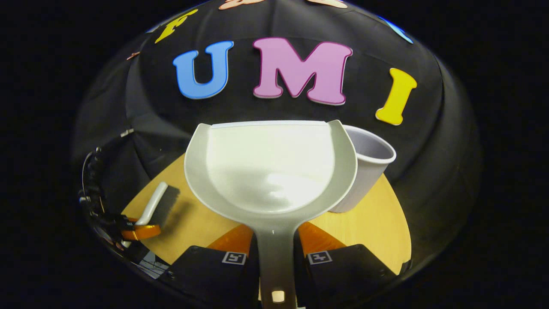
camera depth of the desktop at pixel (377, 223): 27.0 cm
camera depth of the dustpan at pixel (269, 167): 15.8 cm
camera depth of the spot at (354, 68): 20.4 cm
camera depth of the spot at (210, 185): 14.2 cm
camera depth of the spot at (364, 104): 26.5 cm
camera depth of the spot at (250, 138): 16.8 cm
